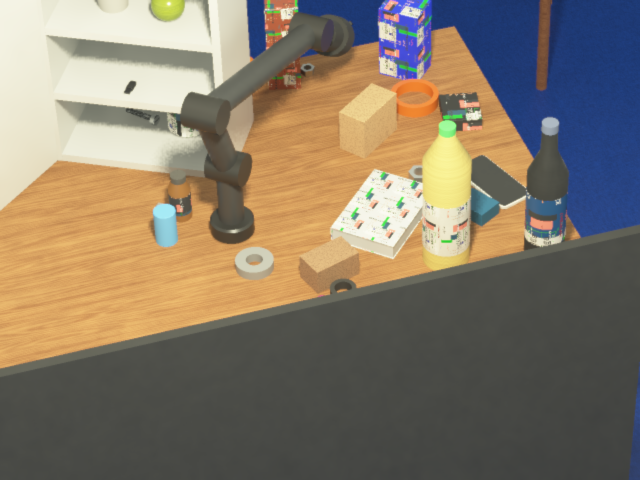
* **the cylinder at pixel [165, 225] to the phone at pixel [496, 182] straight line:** 2.1 ft
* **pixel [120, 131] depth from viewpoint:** 14.4 ft
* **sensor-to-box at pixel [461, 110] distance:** 14.3 ft
